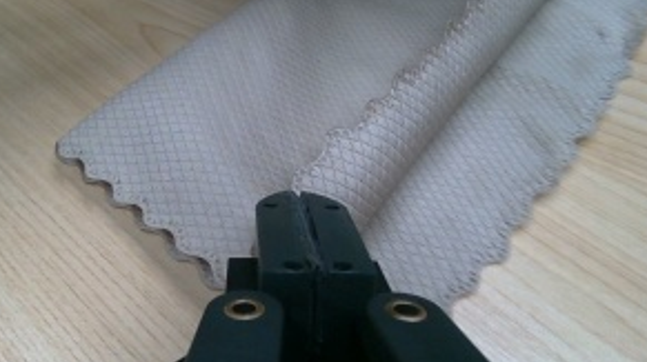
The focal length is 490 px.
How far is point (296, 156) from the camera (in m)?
0.147
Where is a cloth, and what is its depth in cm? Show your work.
Location: (479, 83)
Endpoints: (76, 127), (590, 127)
Apparent span = 590 - 76 = 514 px
Real span ≈ 16.4 cm
Distance from the camera = focal length * real span / apparent span = 490 * 16.4 / 514 = 15.6 cm
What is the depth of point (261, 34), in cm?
18.0
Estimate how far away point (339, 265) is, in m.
0.080
